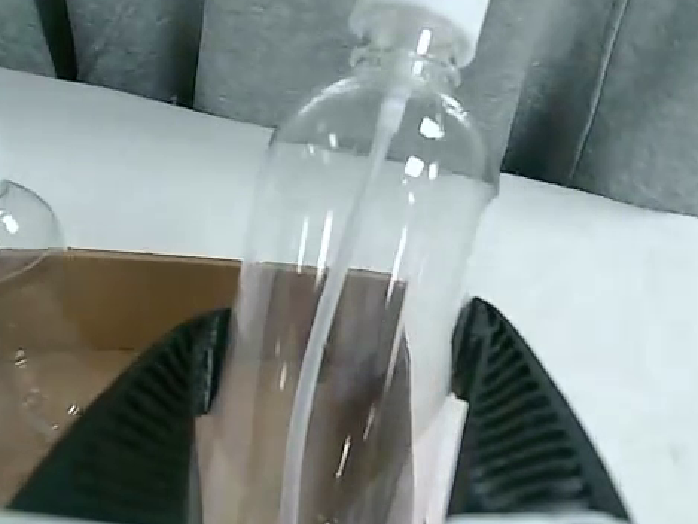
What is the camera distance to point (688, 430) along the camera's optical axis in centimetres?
28.0

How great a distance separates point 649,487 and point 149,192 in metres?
0.275

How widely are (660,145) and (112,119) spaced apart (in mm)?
323

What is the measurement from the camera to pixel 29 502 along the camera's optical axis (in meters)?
0.077

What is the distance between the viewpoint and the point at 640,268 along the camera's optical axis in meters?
0.352

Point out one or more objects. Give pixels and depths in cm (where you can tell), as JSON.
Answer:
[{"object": "capped bottle", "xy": [372, 173]}, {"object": "cardboard box", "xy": [94, 288], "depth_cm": 24.7}]

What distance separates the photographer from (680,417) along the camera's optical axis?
0.935 ft

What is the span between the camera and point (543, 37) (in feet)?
1.175

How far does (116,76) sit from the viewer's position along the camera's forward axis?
1.435 feet

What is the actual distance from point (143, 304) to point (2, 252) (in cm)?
6.7

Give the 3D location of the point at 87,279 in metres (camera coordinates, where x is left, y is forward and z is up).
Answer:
(0.095, 0.244, -0.006)

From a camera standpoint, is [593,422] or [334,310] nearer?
[334,310]

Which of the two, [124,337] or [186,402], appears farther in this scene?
[124,337]

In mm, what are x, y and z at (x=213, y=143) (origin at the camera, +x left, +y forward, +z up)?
(82, 406, 72)

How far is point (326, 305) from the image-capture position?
4.63 inches

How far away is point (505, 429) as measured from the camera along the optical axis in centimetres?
9.7
